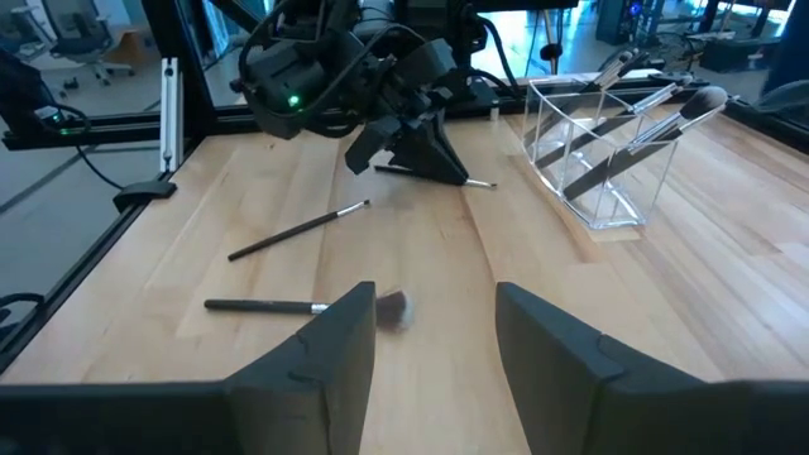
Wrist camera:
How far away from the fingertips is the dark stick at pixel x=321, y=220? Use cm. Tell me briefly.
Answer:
28.5 cm.
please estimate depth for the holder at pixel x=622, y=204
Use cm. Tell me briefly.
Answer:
37.9 cm, roughly.
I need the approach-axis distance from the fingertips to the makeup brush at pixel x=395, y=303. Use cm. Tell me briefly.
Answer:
16.0 cm forward.
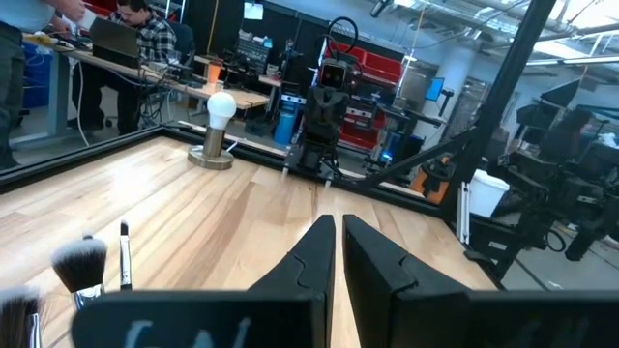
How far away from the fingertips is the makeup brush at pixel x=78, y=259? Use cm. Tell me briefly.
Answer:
18.6 cm.
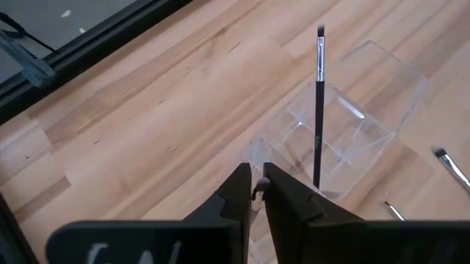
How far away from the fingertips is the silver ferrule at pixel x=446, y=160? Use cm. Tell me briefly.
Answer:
23.8 cm.
